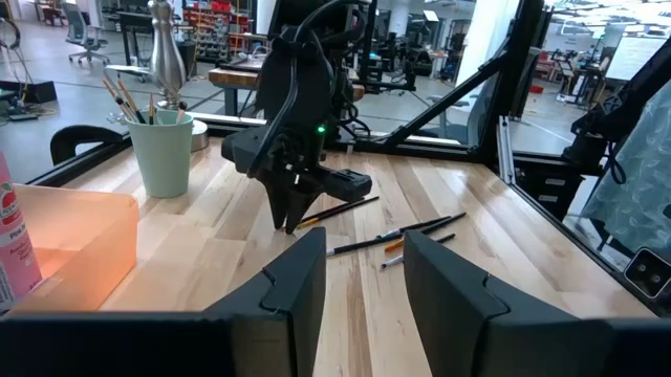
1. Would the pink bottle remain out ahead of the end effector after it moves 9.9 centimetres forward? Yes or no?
Yes.
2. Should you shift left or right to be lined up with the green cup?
Left.
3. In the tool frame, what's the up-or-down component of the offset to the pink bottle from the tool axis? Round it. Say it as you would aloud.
Down by nine centimetres.
